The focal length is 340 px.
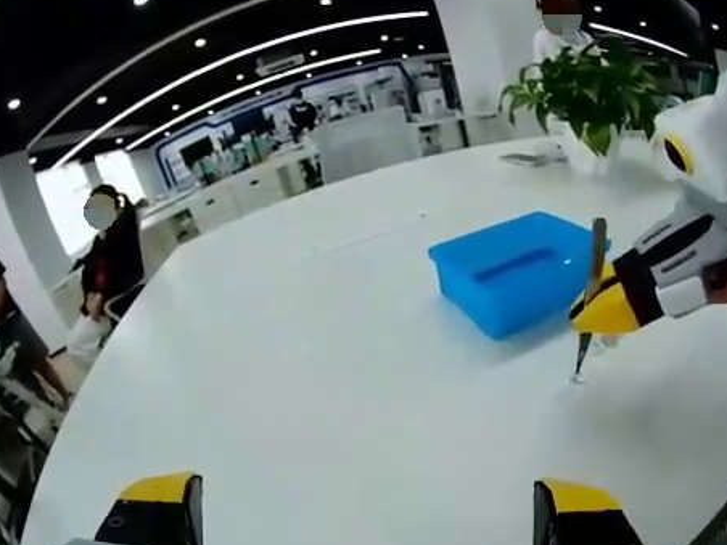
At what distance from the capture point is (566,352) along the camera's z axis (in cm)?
24.7

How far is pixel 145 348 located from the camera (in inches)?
18.49

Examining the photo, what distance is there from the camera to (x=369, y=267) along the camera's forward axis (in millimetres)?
479

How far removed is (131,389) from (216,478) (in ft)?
0.834

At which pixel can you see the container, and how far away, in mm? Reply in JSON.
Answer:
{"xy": [521, 269], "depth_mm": 369}

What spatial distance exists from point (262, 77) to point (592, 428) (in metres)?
5.983

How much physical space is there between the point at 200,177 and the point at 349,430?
552.5 cm

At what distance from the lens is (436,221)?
1.876ft

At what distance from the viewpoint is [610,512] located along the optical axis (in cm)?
5.8

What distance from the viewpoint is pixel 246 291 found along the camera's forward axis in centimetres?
52.8

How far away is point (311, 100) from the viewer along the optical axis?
4.943m

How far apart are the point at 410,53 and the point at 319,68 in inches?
59.53

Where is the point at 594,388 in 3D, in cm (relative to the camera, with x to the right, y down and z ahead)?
(17.9, 8.4, 20.6)

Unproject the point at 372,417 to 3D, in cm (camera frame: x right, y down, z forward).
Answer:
(0.7, 11.4, 25.1)

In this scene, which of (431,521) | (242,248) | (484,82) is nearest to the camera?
(431,521)

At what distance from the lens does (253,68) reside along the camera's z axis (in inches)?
184.36

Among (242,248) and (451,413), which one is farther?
(242,248)

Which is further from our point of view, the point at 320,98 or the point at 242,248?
the point at 320,98
